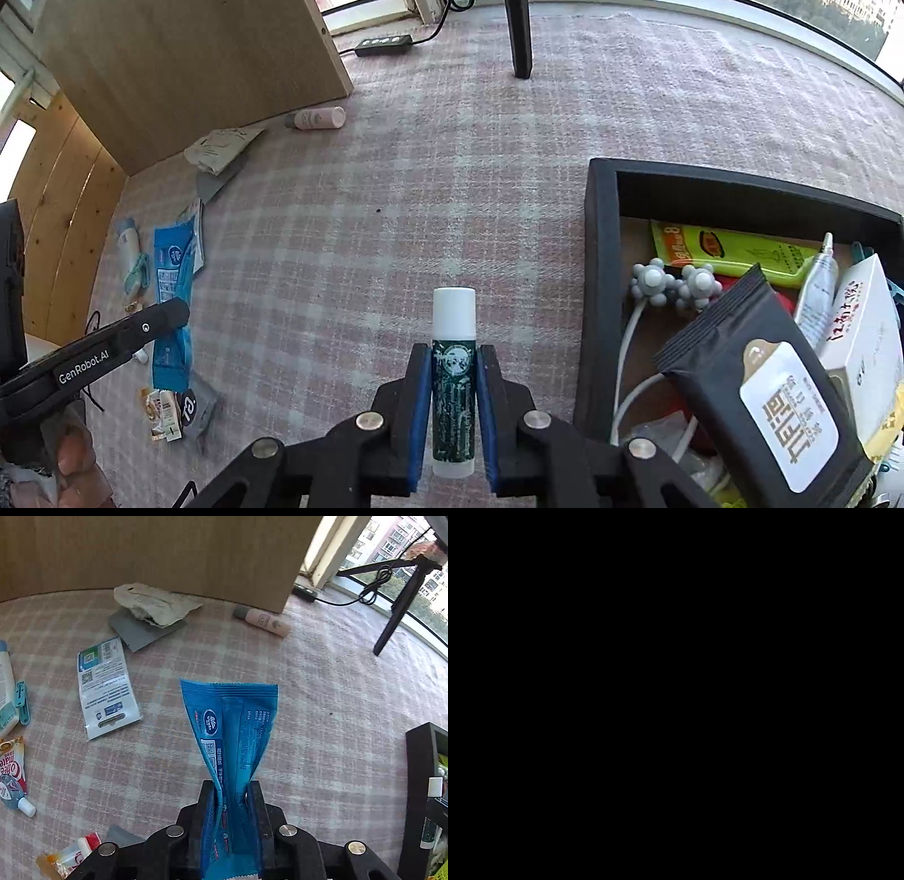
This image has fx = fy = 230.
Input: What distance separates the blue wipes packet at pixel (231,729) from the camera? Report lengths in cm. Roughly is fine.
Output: 11 cm
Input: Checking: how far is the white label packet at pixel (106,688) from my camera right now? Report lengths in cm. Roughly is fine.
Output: 22 cm
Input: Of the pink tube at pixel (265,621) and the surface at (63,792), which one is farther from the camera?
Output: the pink tube at pixel (265,621)
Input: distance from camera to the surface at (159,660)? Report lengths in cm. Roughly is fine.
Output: 25 cm
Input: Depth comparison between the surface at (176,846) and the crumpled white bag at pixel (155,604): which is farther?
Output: the crumpled white bag at pixel (155,604)
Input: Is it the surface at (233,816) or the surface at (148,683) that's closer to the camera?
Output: the surface at (233,816)
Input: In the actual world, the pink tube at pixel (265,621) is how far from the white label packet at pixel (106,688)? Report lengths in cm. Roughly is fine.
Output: 21 cm
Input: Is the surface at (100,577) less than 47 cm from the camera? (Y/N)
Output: Y
